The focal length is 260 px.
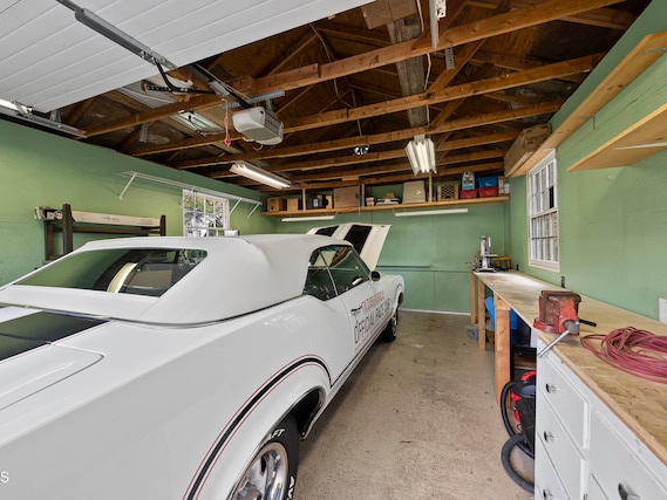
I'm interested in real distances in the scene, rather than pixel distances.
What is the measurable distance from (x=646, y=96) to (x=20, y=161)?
5075 millimetres

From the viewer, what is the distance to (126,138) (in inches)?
143

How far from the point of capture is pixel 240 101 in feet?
7.54

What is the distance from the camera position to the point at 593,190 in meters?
1.97

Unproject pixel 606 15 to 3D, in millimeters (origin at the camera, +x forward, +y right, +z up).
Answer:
(1680, 1865, 1594)

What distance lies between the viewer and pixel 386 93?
3.58 meters

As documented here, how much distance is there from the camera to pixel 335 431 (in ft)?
6.71

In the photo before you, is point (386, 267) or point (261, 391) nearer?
point (261, 391)

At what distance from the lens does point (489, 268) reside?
3.95 meters

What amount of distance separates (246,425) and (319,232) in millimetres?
3445

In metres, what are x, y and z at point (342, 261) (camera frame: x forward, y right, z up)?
(2.96, 0.13, -0.13)

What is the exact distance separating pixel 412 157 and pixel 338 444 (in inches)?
122

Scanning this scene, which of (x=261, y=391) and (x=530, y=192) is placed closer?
(x=261, y=391)

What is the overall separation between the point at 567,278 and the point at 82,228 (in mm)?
5159

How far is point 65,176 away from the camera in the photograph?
3077 millimetres

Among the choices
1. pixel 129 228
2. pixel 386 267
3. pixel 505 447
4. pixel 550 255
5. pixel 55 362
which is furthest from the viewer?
pixel 386 267

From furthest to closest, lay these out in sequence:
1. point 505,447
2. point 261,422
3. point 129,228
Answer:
point 129,228 > point 505,447 > point 261,422

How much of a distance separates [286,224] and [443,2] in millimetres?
5757

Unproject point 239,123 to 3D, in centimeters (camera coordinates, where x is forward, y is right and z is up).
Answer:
(226, -78, 107)

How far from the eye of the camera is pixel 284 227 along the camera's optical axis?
22.2ft

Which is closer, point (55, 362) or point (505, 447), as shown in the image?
point (55, 362)

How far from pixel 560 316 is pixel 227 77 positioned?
11.4ft

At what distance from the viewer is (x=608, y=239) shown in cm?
180
